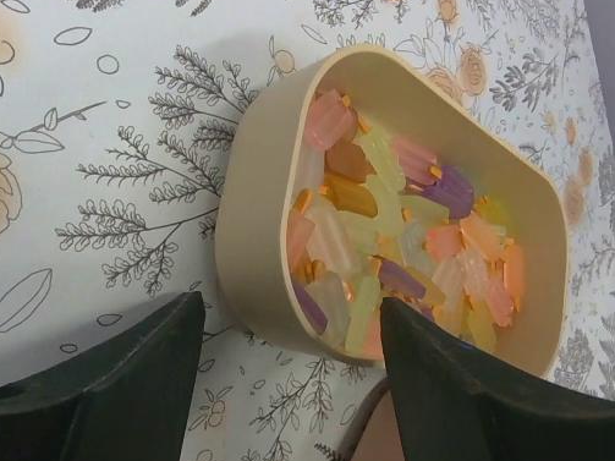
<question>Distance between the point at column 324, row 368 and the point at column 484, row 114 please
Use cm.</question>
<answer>Close to 18.4 centimetres.</answer>
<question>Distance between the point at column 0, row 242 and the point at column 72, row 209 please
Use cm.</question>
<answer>Close to 2.0 centimetres.</answer>
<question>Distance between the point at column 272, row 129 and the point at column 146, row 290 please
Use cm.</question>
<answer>Close to 6.2 centimetres.</answer>
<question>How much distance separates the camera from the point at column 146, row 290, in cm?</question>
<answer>14.5 centimetres.</answer>
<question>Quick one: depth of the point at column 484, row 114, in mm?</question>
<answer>Around 287 millimetres.</answer>
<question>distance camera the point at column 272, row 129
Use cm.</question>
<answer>I'd say 13.9 centimetres.</answer>
